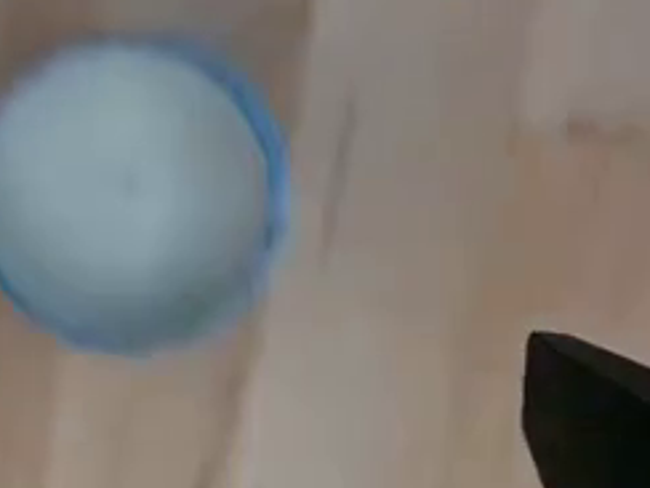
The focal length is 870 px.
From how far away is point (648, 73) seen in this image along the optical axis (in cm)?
19.2

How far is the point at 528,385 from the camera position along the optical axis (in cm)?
11.4

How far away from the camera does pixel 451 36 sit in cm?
18.9

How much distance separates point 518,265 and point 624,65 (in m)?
0.05

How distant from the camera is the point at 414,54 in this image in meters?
0.19

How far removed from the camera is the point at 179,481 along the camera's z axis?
199 millimetres

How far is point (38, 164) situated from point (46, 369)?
0.177ft

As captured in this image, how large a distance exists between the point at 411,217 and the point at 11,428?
10.3 centimetres

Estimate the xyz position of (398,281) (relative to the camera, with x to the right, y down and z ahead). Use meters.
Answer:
(0.015, 0.008, 0.195)

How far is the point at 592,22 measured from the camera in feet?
0.62

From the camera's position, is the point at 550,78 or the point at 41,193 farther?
the point at 550,78

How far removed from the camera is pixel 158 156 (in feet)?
0.56

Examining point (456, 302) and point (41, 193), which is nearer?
point (41, 193)

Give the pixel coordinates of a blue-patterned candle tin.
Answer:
(129, 193)

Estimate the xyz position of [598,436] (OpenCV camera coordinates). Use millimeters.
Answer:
(28, 20, 98)

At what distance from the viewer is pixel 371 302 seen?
0.20 metres

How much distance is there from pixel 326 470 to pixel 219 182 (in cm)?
7.2
